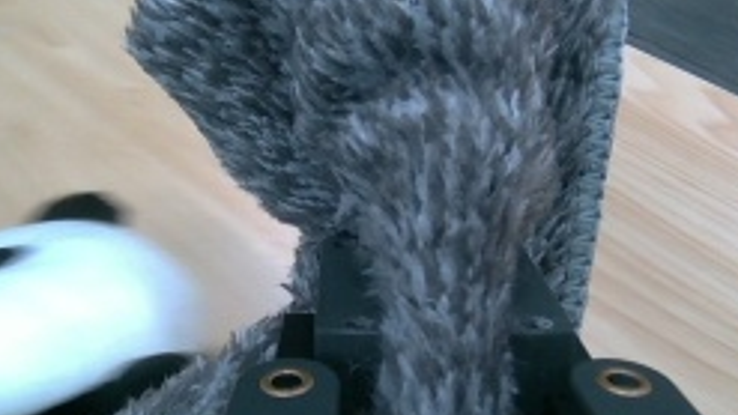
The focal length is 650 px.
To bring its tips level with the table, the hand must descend 156 mm.
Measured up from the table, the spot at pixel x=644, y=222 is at 0 mm.
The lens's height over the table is 256 mm.
